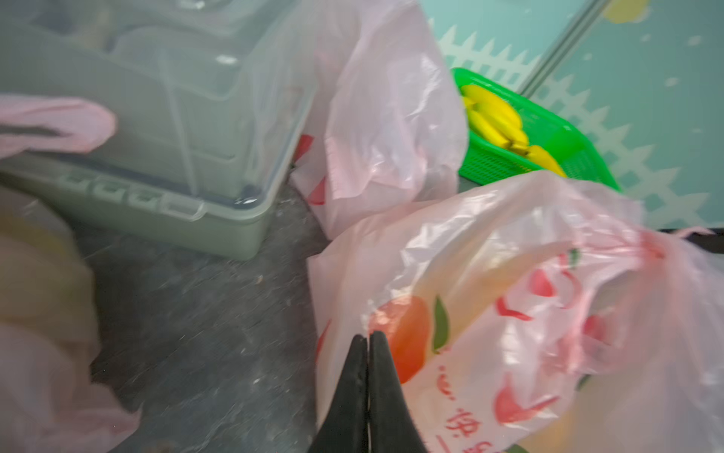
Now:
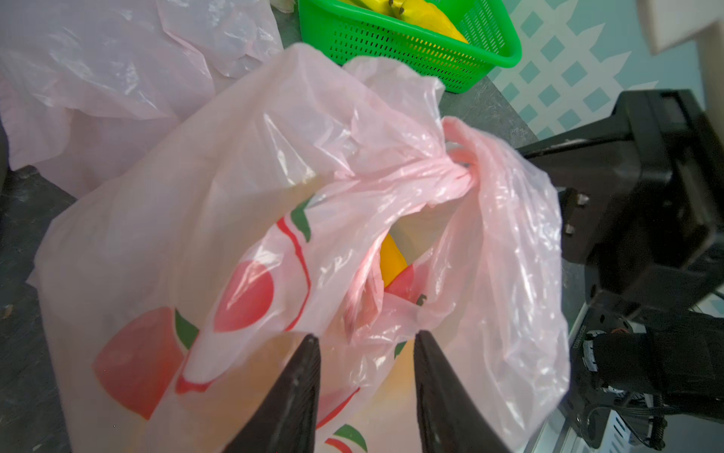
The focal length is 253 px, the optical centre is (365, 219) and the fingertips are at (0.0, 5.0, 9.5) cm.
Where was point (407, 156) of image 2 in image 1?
[619, 241]
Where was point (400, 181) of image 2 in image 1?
[618, 254]
